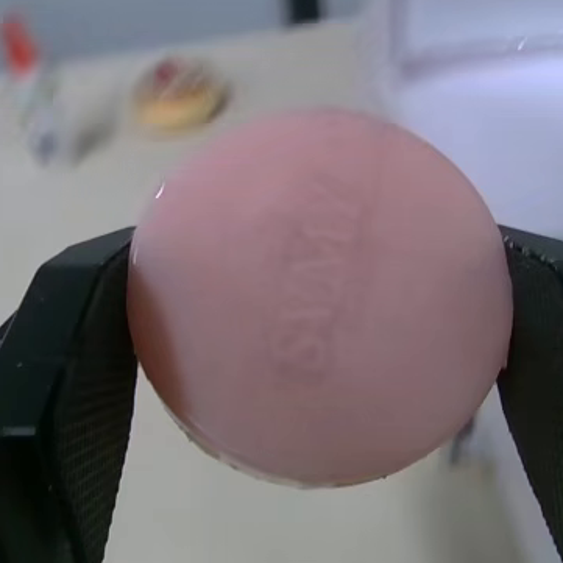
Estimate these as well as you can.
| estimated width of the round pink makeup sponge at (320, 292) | 55 millimeters. |
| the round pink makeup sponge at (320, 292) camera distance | 85 millimeters. |
